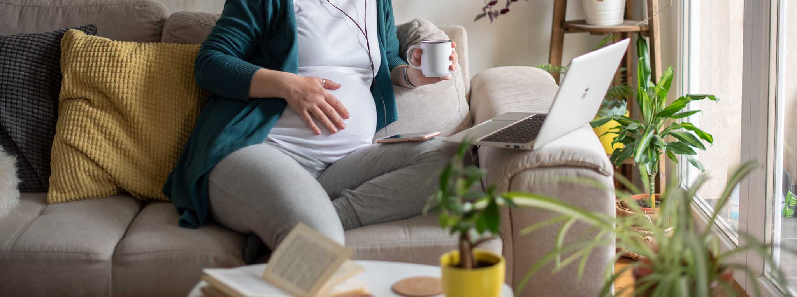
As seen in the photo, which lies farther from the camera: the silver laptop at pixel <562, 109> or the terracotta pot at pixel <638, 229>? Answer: terracotta pot
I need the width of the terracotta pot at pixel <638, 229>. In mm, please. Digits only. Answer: 173
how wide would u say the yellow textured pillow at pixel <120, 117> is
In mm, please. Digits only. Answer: 395
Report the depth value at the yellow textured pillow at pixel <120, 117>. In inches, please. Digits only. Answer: 95.7
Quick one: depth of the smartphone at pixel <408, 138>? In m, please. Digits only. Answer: 2.352
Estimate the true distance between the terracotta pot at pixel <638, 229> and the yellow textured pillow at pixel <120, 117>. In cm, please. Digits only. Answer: 134.0
